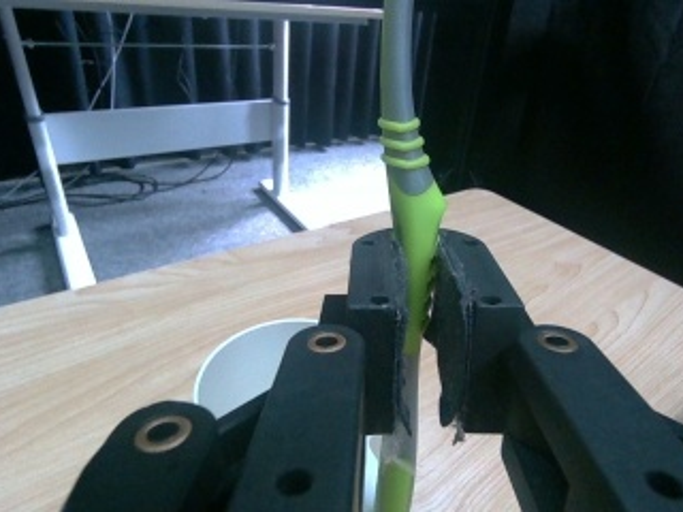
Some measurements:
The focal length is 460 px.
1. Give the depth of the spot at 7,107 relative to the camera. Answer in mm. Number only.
1717
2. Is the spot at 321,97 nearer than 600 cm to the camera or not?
Yes.
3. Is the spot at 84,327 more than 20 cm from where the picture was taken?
Yes.
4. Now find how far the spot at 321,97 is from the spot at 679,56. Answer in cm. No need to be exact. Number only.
158
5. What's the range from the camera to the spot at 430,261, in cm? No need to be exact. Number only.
10
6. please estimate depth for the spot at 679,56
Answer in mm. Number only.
1019
